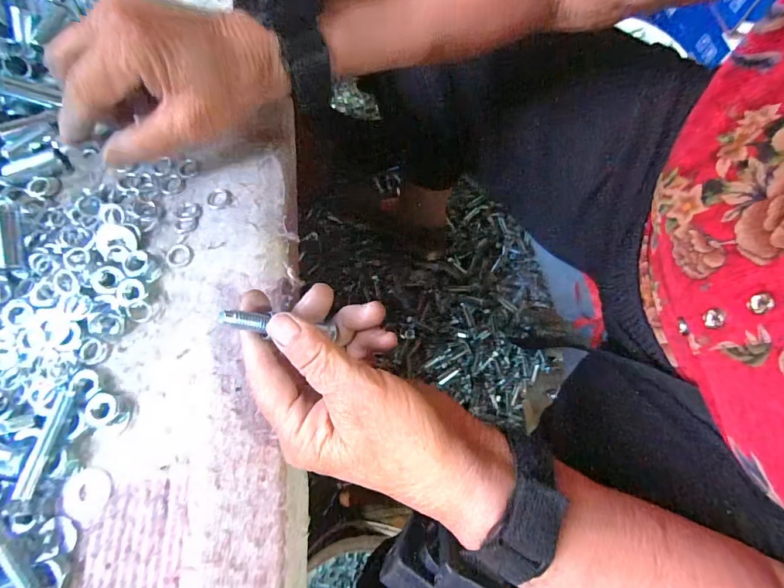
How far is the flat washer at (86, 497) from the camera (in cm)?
20.4
